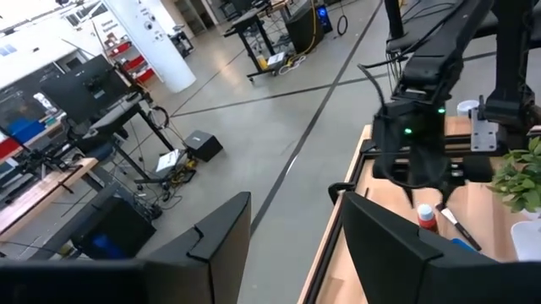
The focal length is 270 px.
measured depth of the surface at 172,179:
3311 mm
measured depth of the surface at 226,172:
2927 mm
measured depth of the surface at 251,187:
2539 mm
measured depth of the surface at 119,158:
3973 mm
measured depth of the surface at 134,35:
5053 mm
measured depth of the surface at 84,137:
3070 mm
